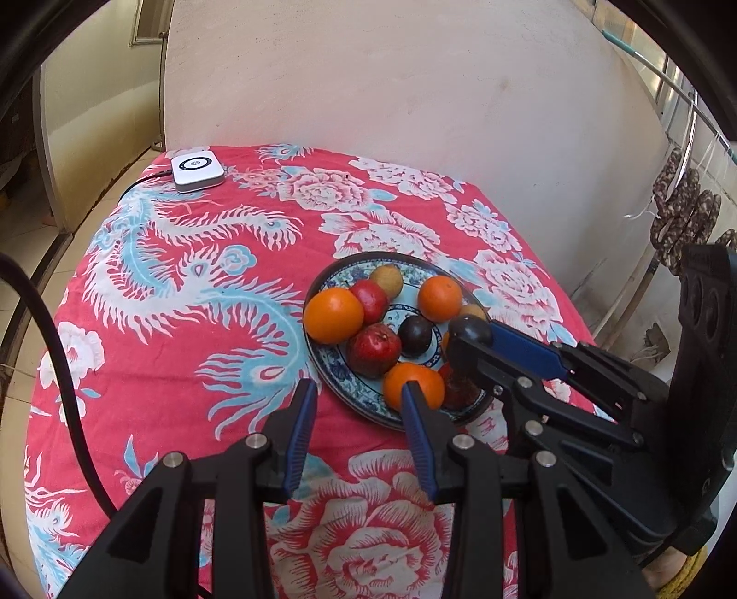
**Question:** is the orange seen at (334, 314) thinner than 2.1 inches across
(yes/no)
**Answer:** yes

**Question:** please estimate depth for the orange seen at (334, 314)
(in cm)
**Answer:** 15.1 centimetres from the camera.

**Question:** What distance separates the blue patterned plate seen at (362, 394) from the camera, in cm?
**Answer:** 15.9 centimetres or so.

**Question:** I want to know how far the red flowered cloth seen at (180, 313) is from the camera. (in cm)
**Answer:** The red flowered cloth seen at (180, 313) sits about 16.6 centimetres away.

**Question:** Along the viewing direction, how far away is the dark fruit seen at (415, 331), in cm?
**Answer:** Roughly 17.6 centimetres from the viewpoint.

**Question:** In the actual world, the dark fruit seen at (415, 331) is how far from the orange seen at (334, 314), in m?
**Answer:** approx 0.057 metres

